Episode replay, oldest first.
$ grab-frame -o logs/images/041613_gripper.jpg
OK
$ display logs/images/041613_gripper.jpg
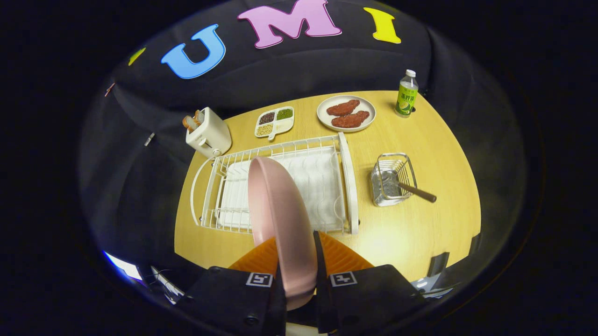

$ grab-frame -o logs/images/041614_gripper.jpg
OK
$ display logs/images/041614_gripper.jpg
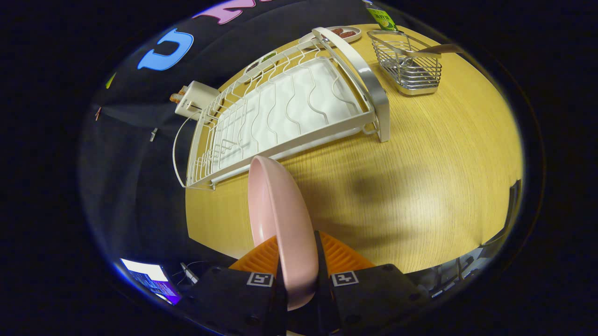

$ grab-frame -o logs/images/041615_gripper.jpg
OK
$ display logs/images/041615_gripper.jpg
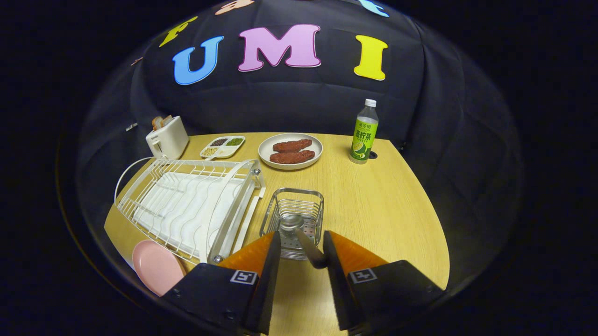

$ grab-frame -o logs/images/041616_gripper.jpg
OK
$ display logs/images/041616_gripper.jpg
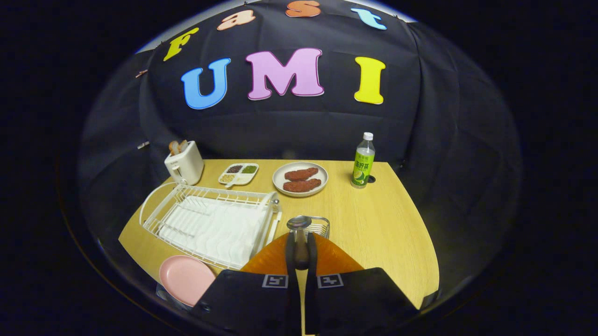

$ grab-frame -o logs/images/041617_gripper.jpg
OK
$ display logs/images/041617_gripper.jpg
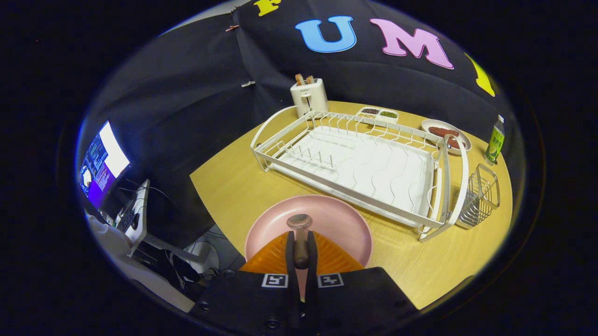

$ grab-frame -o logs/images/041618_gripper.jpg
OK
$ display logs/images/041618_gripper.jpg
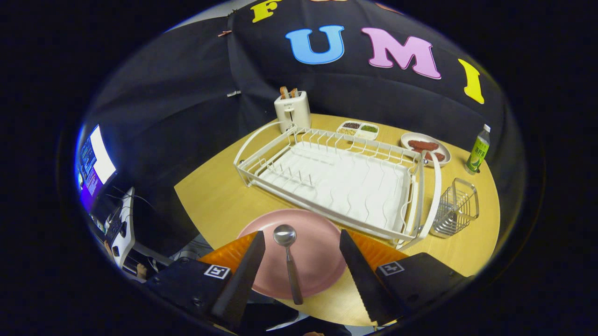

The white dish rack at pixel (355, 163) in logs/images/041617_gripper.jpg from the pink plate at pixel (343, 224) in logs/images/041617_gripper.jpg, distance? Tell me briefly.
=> That's roughly 16.6 cm.
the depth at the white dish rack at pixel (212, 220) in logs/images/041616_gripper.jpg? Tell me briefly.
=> Somewhere near 37.8 cm.
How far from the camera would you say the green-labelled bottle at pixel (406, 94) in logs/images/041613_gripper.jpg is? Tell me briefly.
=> It's 32.4 cm away.
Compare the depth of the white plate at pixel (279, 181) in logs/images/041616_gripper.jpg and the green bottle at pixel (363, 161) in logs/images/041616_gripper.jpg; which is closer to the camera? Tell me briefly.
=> It's the green bottle.
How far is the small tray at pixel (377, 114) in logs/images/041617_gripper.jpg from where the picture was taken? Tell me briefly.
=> About 50.0 cm from the camera.
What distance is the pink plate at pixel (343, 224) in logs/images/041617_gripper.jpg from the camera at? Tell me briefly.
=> The depth is 22.4 cm.
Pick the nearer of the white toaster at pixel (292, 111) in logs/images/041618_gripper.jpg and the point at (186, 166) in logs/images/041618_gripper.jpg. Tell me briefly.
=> The white toaster at pixel (292, 111) in logs/images/041618_gripper.jpg, by the look of it.
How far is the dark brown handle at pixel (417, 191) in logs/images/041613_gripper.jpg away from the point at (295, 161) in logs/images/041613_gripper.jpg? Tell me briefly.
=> Roughly 32.0 cm in a straight line.
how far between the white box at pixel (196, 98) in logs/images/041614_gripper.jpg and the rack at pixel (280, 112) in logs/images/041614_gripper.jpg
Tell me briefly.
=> roughly 35.2 cm
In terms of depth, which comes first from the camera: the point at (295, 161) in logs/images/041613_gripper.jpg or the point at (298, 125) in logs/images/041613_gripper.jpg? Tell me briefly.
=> The point at (295, 161) in logs/images/041613_gripper.jpg, I think.
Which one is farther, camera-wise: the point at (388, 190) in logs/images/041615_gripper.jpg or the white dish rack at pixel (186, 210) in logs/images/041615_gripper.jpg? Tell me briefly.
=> The point at (388, 190) in logs/images/041615_gripper.jpg is further.
